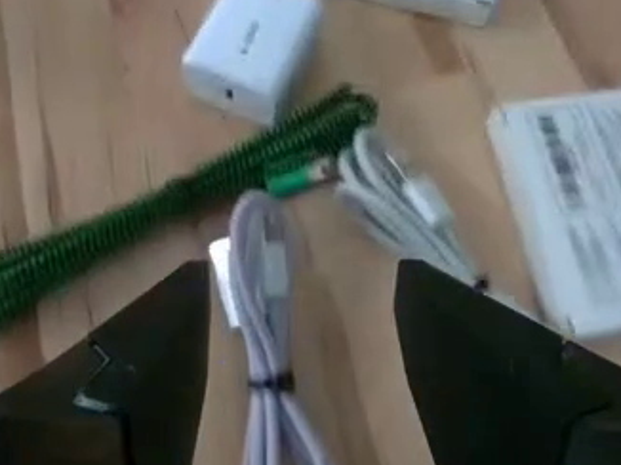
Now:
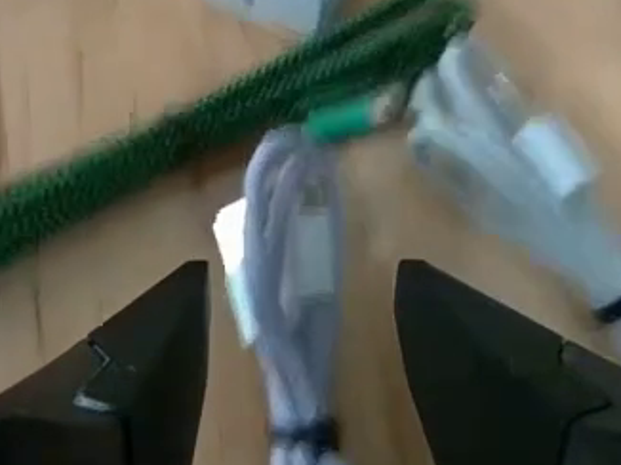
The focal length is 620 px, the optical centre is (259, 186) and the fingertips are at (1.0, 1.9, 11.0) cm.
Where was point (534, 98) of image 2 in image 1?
[413, 164]
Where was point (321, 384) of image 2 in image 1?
[282, 350]
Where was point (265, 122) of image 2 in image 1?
[242, 183]
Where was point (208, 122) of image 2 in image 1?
[203, 183]
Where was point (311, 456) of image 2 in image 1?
[276, 398]
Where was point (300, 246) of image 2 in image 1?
[265, 266]
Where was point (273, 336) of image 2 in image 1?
[253, 322]
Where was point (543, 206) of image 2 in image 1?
[423, 234]
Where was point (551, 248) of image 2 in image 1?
[430, 260]
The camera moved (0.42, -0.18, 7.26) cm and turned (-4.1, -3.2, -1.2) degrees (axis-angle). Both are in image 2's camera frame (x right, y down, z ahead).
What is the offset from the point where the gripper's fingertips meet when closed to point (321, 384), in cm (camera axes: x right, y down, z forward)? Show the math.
Same point in image 1: (282, 350)
Lens distortion: small
With the camera's turn undone = (282, 350) rotated by (4.1, 3.2, 1.2) degrees = (313, 305)
Parallax in y = 305 - 384 = -79 px
Pixels from centre = 305 - 186 = 119 px
Depth = (focal length * move down - pixels from centre * move ahead) / parallax = (620 * (-0.18) - 119 * 7.26) / (-79) = (-111.6 - 863.94) / (-79) = -975.54 / (-79) = 12.3 cm
Right of the camera = (x - centre x) * depth / focal length = (321 - 259) * 12.3 / 620 = 1.2 cm
Down from the camera = (y - centre y) * depth / focal length = (384 - 186) * 12.3 / 620 = 3.9 cm
Offset = (right, down, depth) - fingertips = (1.2, 3.9, 12.3) - (1.0, 1.9, 11.0) = (0.2, 2.0, 1.3) cm
Between the fingers? no
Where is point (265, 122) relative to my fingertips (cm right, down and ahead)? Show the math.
Same point in image 1: (242, 183)
Lens distortion: small, but there's too little parallax to triangulate reliably
Depth by eye ~ 14.7 cm
Right of the camera = (x - centre x) * depth / focal length = (265 - 259) * 14.7 / 620 = 0.1 cm
Down from the camera = (y - centre y) * depth / focal length = (122 - 186) * 14.7 / 620 = -1.5 cm
Offset = (right, down, depth) - fingertips = (0.1, -1.5, 14.7) - (1.0, 1.9, 11.0) = (-0.9, -3.4, 3.7) cm
Between the fingers? no
